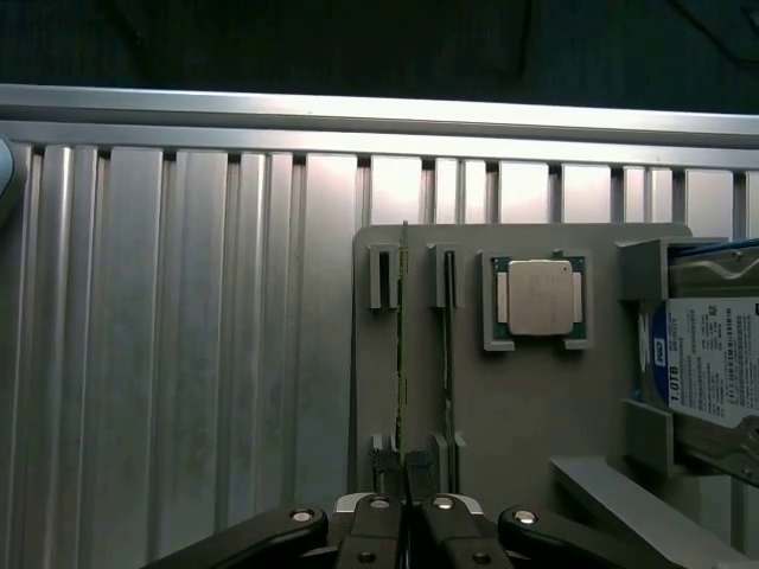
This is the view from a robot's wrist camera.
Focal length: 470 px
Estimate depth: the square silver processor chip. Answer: 10 inches
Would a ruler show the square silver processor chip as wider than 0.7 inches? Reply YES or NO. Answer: YES
